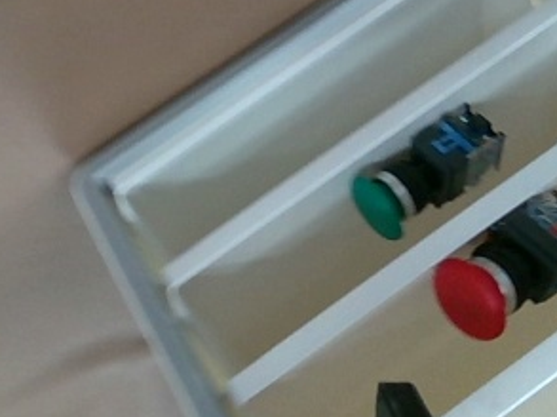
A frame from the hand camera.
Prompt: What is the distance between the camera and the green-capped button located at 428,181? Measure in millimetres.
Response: It's 377 millimetres away.

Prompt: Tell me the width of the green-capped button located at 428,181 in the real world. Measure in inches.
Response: Roughly 1.4 inches.

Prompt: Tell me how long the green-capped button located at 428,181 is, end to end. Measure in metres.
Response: close to 0.081 metres

